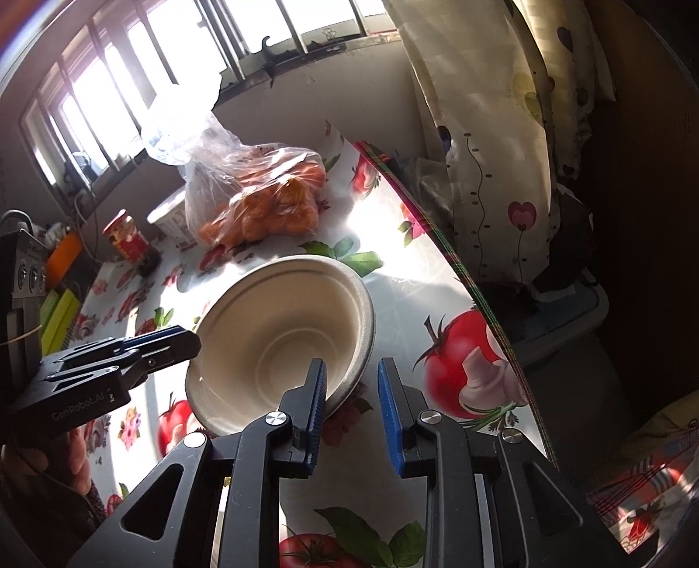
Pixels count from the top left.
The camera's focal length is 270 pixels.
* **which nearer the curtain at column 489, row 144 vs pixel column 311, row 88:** the curtain at column 489, row 144
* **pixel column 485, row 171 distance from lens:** 29 centimetres
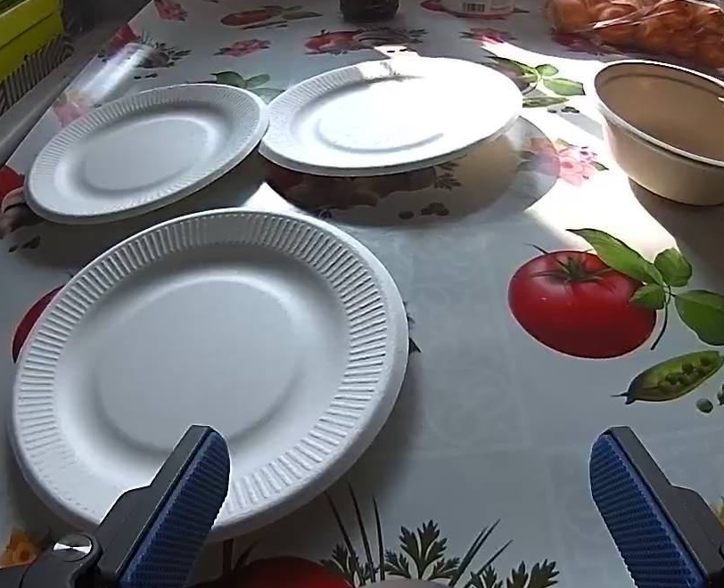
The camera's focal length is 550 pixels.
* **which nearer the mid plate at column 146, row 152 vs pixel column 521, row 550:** pixel column 521, row 550
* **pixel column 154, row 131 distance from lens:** 37 centimetres
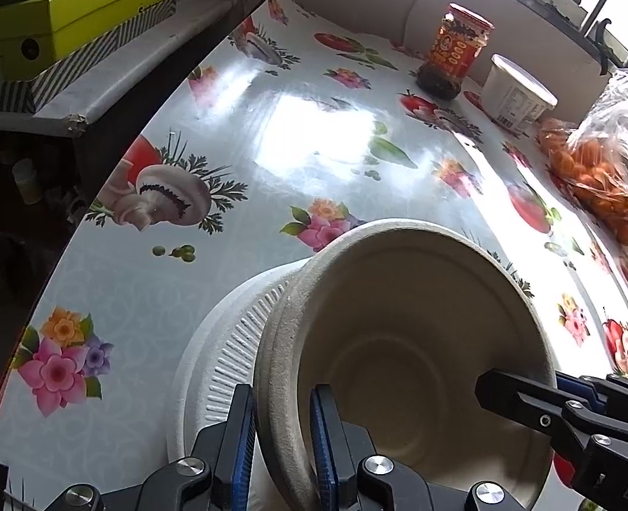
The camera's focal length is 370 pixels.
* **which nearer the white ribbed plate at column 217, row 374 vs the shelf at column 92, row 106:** the white ribbed plate
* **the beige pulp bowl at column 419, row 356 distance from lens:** 16 centimetres
